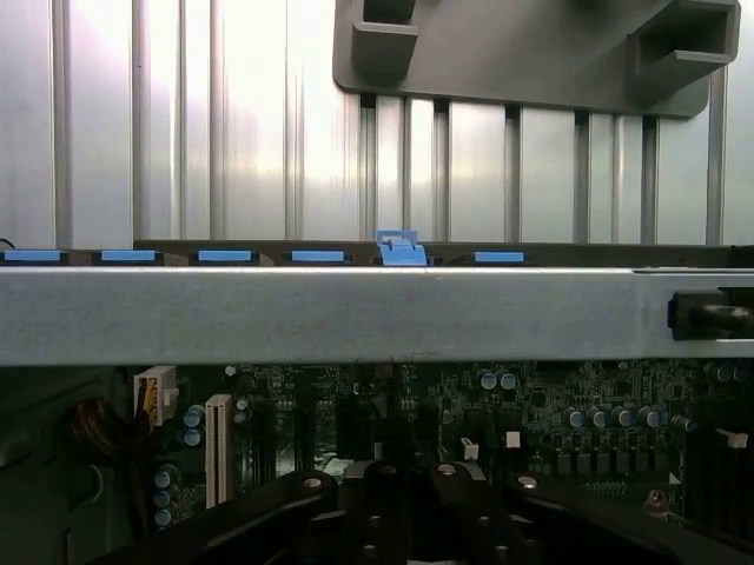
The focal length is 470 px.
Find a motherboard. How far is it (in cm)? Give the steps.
Position in the image: (603, 426)
Edges: (159, 446), (692, 436)
Size in the image = √((692 − 159)² + (446 − 436)²) = 533 px
Actual size ≈ 27.4 cm
Distance = focal length × actual size ÷ size in the image = 470 × 27.4 ÷ 533 = 24.2 cm
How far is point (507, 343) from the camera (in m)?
0.08
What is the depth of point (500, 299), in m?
0.08
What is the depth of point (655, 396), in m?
0.24
